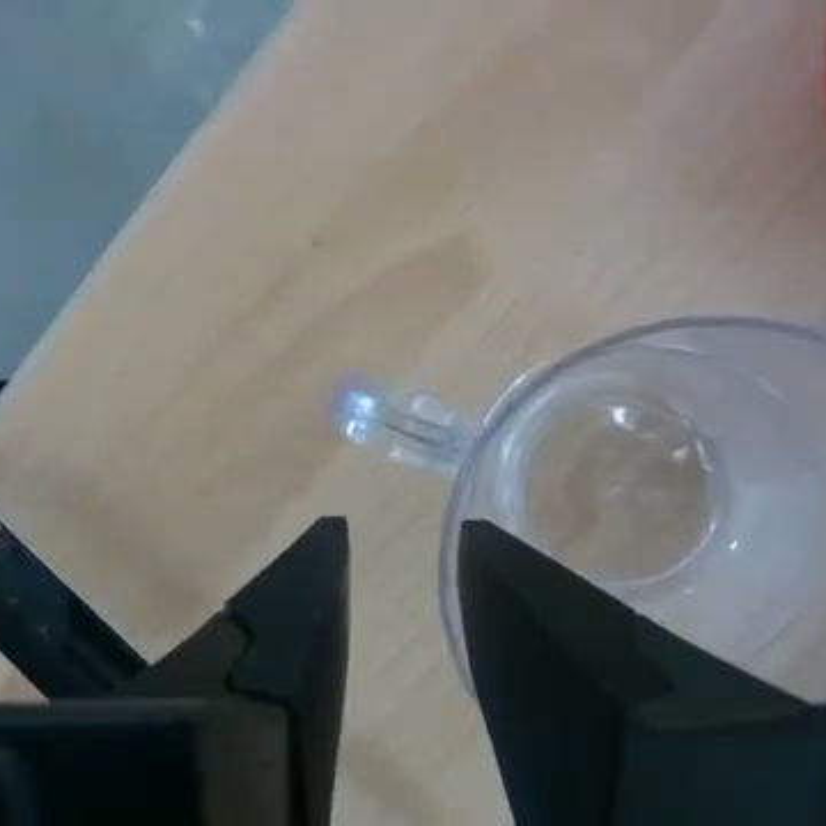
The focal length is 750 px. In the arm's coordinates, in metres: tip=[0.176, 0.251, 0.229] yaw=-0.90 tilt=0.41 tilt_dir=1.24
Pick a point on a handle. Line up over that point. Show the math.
Handle: at (393, 421)
Going straight down, the gripper lands at: (462, 482)
Error right in the image ~ -0.021 m
Error up in the image ~ 0.019 m
Image right, in the arm's axes = (cos(yaw), sin(yaw)) = (cos(-0.90), sin(-0.90)) = (0.622, -0.783)
Image up, in the arm's axes = (-sin(yaw), cos(yaw)) = (0.783, 0.622)
Move = error right * image right + error up * image up = -0.021 * (0.622, -0.783) + 0.019 * (0.783, 0.622) = (0.002, 0.028) m
Goal = tip + move = (0.176, 0.251) + (0.002, 0.028) = (0.178, 0.279) m
Distance to move = sqrt(0.002**2 + 0.028**2) = 0.028 m
Lined up before the move (within 0.02 m)? 0.028 >= 0.02, so no
